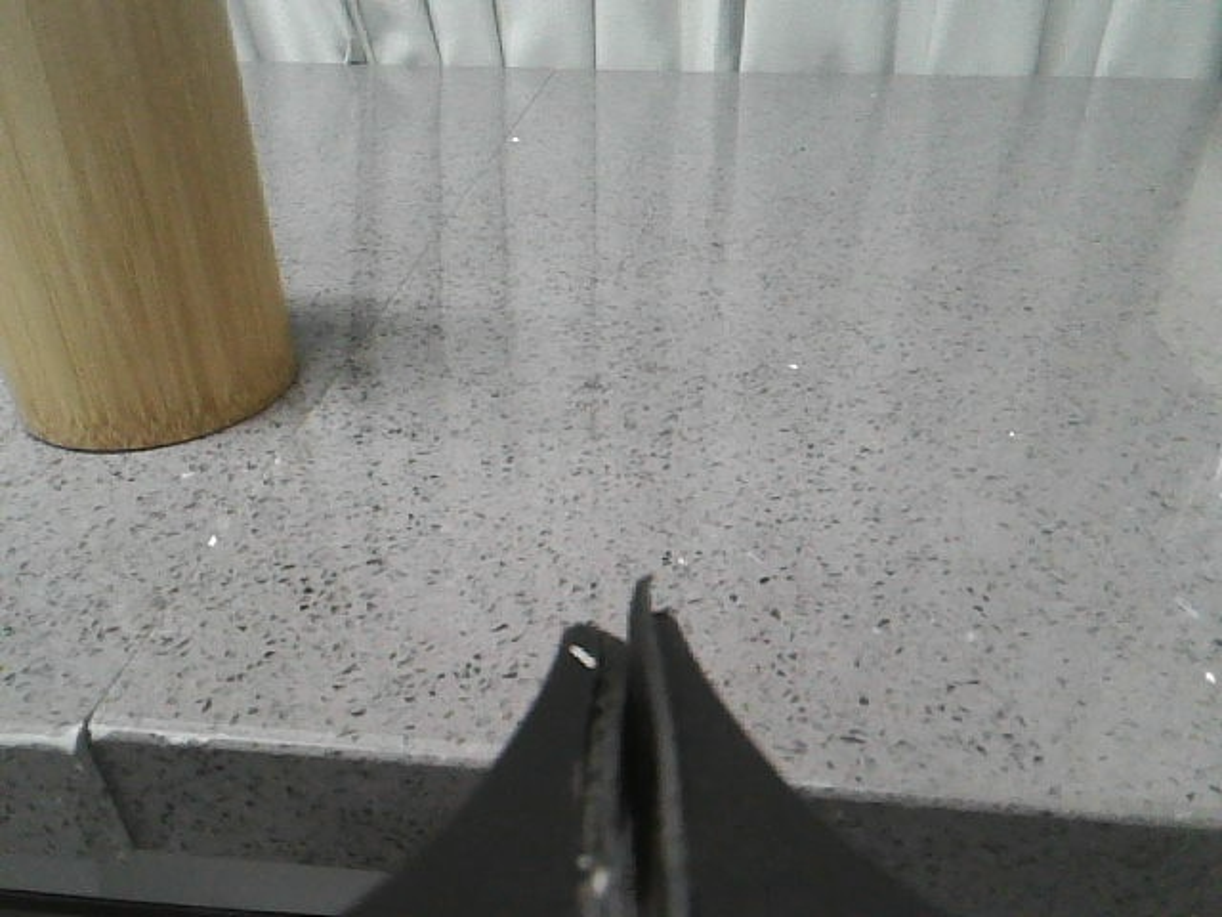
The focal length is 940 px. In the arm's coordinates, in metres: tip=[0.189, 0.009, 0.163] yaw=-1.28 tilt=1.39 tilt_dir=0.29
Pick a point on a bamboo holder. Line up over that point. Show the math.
Bamboo holder: at (130, 218)
Where the gripper would land: below the picture
Offset right in the picture ~ -0.121 m
Offset up in the picture ~ 0.149 m
Picture right, in the arm's axes = (cos(yaw), sin(yaw)) = (cos(-1.28), sin(-1.28)) = (0.287, -0.958)
Picture up, in the arm's axes = (-sin(yaw), cos(yaw)) = (0.958, 0.287)
Move = offset right * picture right + offset up * picture up = -0.121 * (0.287, -0.958) + 0.149 * (0.958, 0.287) = (0.108, 0.159) m
New position = tip + move = (0.189, 0.009) + (0.108, 0.159) = (0.297, 0.168) m
Distance to move = sqrt(0.108**2 + 0.159**2) = 0.192 m
Already lined up (within 0.02 m)? 0.192 >= 0.02, so no
